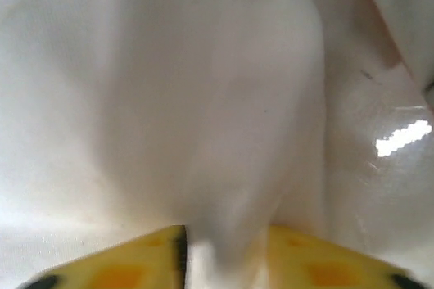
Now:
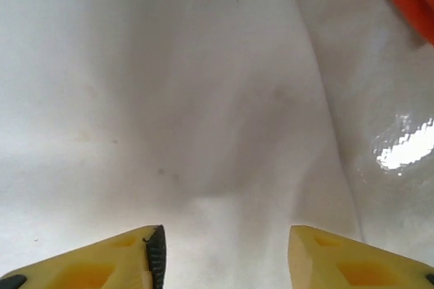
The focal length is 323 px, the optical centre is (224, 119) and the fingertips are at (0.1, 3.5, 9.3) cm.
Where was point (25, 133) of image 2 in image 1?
[23, 209]
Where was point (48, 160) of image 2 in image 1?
[48, 236]
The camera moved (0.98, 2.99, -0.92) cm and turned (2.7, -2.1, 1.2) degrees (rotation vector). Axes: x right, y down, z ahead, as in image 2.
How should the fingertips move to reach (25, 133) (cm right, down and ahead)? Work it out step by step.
Same point in image 1: (23, 209)
Lens distortion: small
With the camera's turn undone = (23, 209) rotated by (-2.7, 2.1, -1.2) degrees = (38, 228)
Parallax in y = 228 − 133 = 95 px
Pixels from centre = 228 − 119 = 109 px
Depth = (focal length × move down − pixels from centre × move ahead) / parallax = (323 × 2.99 − 109 × (-0.92)) / 95 = (965.77 − (-100.28)) / 95 = 1066.05 / 95 = 11.2 cm
Right of the camera = (x − centre x) × depth / focal length = (25 − 224) × 11.2 / 323 = -6.9 cm
Down from the camera = (y − centre y) × depth / focal length = (133 − 119) × 11.2 / 323 = 0.5 cm
Offset = (right, down, depth) − fingertips = (-6.9, 0.5, 11.2) − (0.1, 3.5, 9.3) = (-7.0, -3.0, 1.9) cm
Between the fingers? no
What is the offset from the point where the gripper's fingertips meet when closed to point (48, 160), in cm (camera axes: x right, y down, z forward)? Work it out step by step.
Same point in image 1: (48, 236)
Lens distortion: small
With the camera's turn undone = (48, 236) rotated by (-2.7, 2.1, -1.2) degrees = (63, 255)
Parallax in y = 255 − 160 = 95 px
Pixels from centre = 255 − 119 = 136 px
Depth = (focal length × move down − pixels from centre × move ahead) / parallax = (323 × 2.99 − 136 × (-0.92)) / 95 = (965.77 − (-125.12)) / 95 = 1090.89 / 95 = 11.5 cm
Right of the camera = (x − centre x) × depth / focal length = (48 − 224) × 11.5 / 323 = -6.3 cm
Down from the camera = (y − centre y) × depth / focal length = (160 − 119) × 11.5 / 323 = 1.5 cm
Offset = (right, down, depth) − fingertips = (-6.3, 1.5, 11.5) − (0.1, 3.5, 9.3) = (-6.4, -2.0, 2.2) cm
Between the fingers? no
